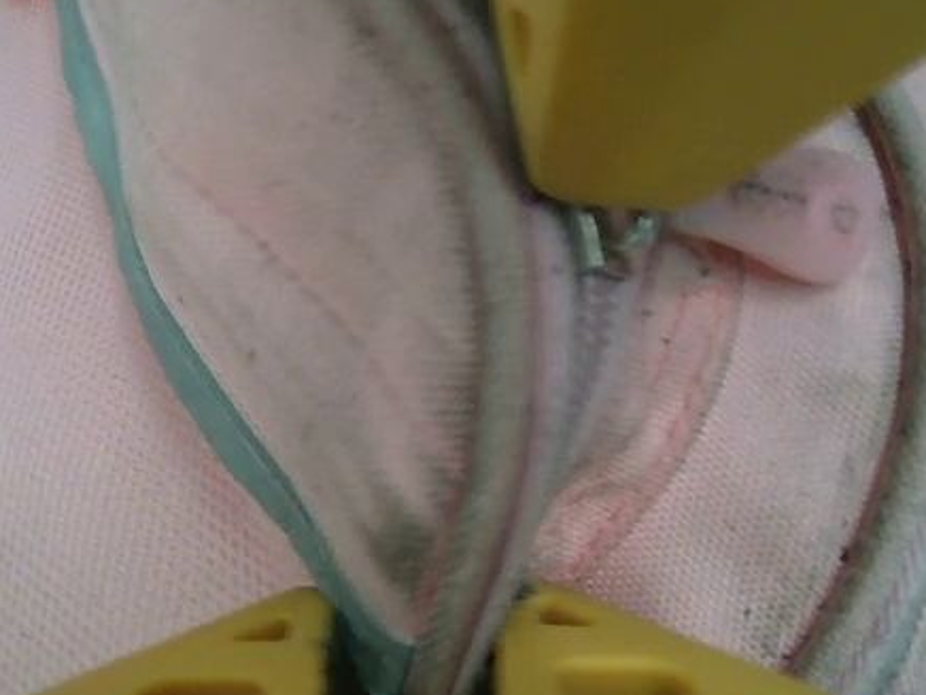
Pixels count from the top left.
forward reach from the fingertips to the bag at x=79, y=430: 0.029 m.
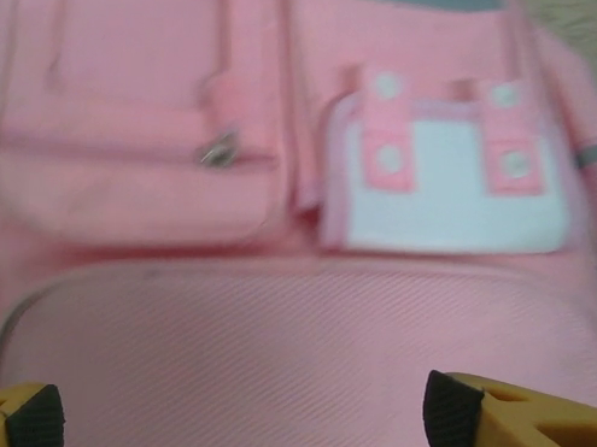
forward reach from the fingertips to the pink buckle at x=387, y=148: 0.125 m.
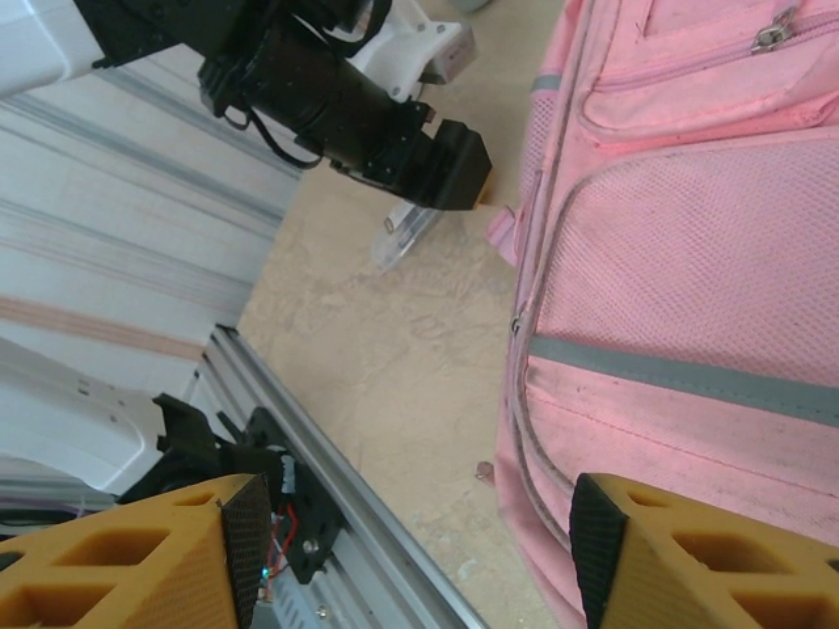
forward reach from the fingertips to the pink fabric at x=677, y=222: 0.120 m.
